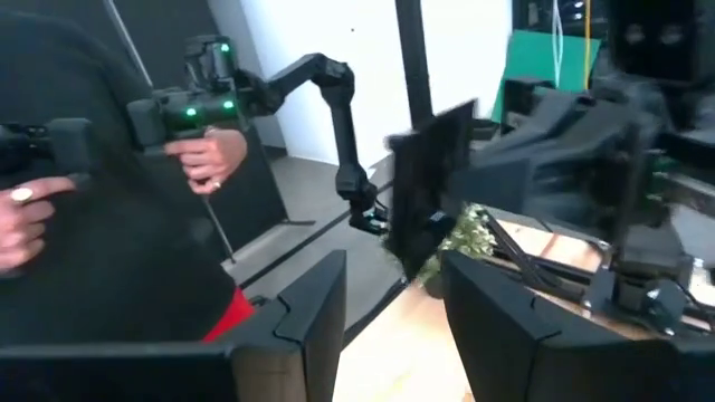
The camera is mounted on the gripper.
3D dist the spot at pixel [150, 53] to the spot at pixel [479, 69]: 2.40 m
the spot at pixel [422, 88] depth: 0.64 m
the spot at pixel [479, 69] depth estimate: 3.02 m
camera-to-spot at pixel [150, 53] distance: 2.02 m
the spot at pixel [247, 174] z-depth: 2.79 m
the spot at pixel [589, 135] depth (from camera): 0.16 m
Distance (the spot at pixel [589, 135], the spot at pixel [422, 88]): 0.51 m
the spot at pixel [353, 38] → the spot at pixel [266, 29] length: 0.90 m
